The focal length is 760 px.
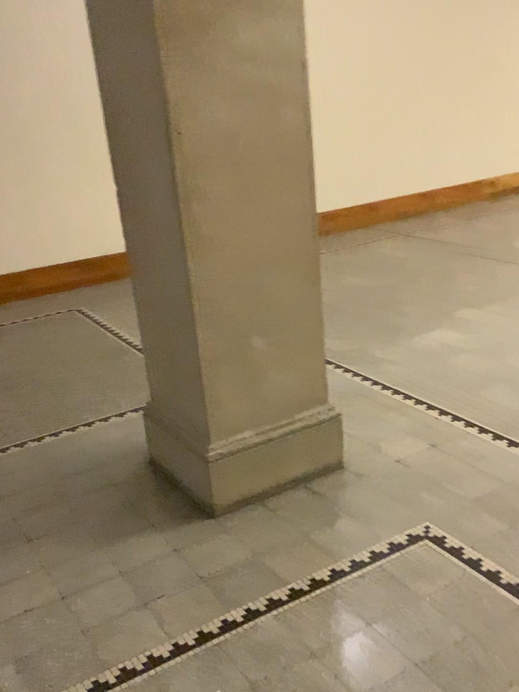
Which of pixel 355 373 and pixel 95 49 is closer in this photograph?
pixel 95 49

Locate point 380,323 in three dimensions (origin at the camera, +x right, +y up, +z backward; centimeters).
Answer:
(75, 14, -473)

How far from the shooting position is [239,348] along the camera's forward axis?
275 centimetres

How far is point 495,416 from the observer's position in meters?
3.37

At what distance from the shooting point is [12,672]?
6.99 ft

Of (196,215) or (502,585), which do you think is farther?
(196,215)

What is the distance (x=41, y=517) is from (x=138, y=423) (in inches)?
33.3

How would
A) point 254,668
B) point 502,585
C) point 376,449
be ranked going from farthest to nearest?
point 376,449 > point 502,585 > point 254,668

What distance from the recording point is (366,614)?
2233 mm

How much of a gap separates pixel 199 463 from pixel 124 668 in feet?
2.81

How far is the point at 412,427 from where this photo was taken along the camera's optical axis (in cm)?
334

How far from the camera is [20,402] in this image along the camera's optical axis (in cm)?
405

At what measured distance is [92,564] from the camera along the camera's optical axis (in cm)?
260

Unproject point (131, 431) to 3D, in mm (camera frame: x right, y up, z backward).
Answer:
(-603, -403, -3606)

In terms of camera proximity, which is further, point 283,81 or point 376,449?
point 376,449

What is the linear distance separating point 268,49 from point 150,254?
79cm

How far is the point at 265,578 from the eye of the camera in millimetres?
2450

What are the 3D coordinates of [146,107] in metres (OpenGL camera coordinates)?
(-0.37, 0.78, -2.55)

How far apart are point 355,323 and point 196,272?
2.33 m

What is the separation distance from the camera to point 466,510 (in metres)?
2.71

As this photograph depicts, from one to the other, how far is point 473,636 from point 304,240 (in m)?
1.44

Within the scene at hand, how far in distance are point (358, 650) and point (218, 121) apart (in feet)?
5.47

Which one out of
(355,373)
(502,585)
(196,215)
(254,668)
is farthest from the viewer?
(355,373)
